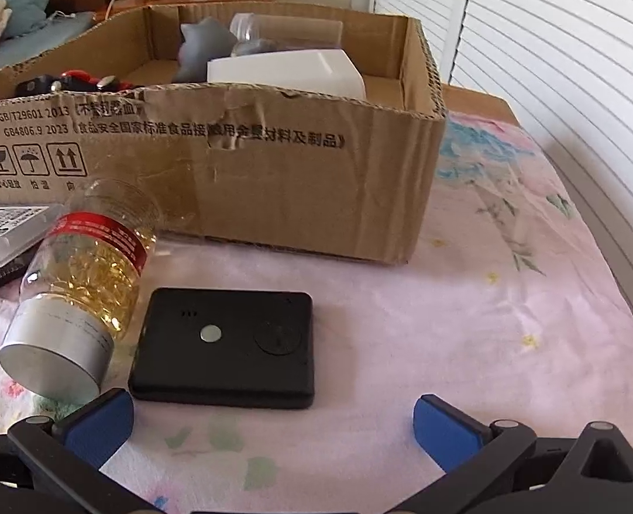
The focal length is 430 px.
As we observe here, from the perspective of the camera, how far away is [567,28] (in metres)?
0.39

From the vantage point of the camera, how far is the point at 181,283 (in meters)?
0.19

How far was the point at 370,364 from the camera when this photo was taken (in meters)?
0.17

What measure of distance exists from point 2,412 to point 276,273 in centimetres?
13.3

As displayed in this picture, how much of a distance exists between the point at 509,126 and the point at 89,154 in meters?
0.33

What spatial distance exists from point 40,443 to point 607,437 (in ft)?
0.39

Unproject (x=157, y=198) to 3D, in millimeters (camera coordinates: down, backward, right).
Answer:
(-27, -186, -71)

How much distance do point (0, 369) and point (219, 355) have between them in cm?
9.7

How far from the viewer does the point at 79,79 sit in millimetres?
220

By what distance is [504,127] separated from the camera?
346 mm

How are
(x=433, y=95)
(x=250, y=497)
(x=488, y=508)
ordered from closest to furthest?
(x=488, y=508)
(x=250, y=497)
(x=433, y=95)

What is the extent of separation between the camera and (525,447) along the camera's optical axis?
76mm

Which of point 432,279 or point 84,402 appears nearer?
point 84,402

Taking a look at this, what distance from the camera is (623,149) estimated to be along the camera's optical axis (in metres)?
0.34

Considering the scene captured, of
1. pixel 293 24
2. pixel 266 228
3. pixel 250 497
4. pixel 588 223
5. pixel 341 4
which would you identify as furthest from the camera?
pixel 341 4

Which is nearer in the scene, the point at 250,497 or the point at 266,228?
the point at 250,497

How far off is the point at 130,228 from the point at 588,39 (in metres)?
0.48

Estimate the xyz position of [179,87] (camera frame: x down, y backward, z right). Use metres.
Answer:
(-0.065, -0.151, -0.050)

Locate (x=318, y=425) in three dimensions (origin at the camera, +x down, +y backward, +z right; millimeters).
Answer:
(59, -145, 1)

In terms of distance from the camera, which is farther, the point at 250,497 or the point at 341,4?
the point at 341,4

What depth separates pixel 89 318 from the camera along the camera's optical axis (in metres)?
0.13

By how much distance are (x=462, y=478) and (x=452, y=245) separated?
6.55 inches

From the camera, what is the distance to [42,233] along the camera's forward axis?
0.18 meters
